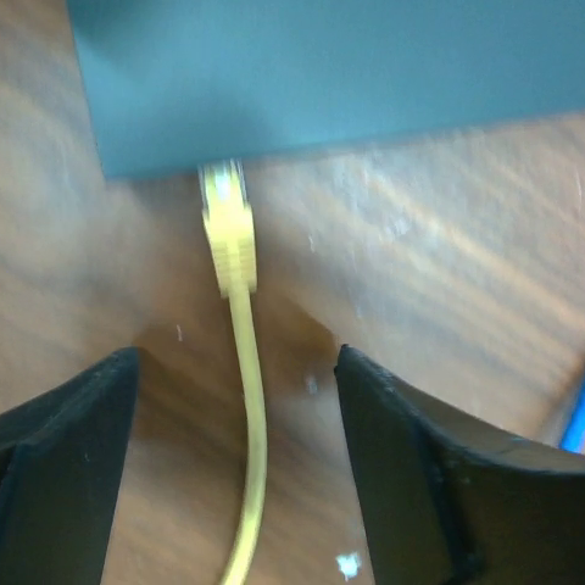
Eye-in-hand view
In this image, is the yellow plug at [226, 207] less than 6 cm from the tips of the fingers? Yes
